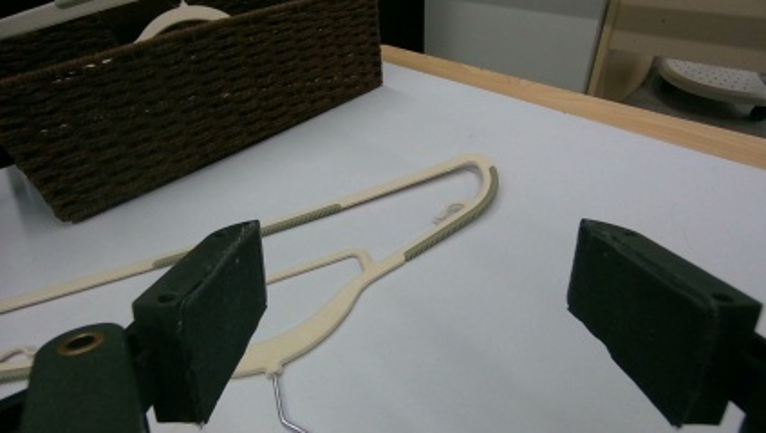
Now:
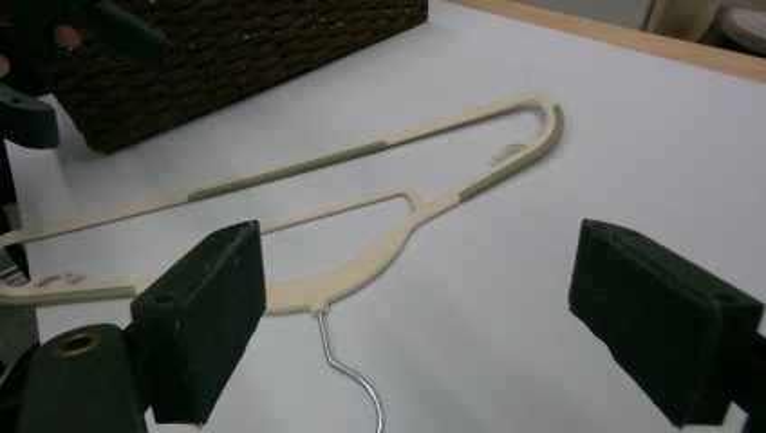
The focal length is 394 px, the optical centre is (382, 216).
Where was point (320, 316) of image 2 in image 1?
[275, 378]
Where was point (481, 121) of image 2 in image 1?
[427, 182]
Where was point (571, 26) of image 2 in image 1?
[511, 87]
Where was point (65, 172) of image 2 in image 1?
[32, 243]
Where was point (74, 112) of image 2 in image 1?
[43, 187]
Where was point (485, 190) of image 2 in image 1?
[428, 248]
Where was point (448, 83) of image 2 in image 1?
[399, 146]
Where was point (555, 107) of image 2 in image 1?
[491, 168]
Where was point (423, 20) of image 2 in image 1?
[378, 85]
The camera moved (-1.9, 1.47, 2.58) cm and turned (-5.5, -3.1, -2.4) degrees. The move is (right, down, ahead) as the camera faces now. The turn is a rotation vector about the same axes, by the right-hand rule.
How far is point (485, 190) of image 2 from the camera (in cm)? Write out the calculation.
In image 1: (428, 248)
Lens distortion: small
Corrected for the turn = (428, 248) rotated by (5.5, 3.1, 2.4) degrees = (449, 213)
Shift in x = 449 - 485 = -36 px
Pixels from centre = 449 - 382 = 67 px
Depth = (focal length × move right - pixels from centre × move ahead) / shift = (394 × (-1.9) - 67 × 2.58) / (-36) = (-748.6 - 172.86) / (-36) = -921.46 / (-36) = 25.6 cm
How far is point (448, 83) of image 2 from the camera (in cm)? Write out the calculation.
In image 1: (399, 146)
Lens distortion: small
Corrected for the turn = (399, 146) rotated by (5.5, 3.1, 2.4) degrees = (425, 107)
Shift in y = 107 - 83 = 24 px
Pixels from centre = 107 - 216 = -109 px
Depth = (focal length × move down - pixels from centre × move ahead) / shift = (394 × 1.47 - (-109) × 2.58) / 24 = (579.18 - (-281.22)) / 24 = 860.4 / 24 = 35.9 cm
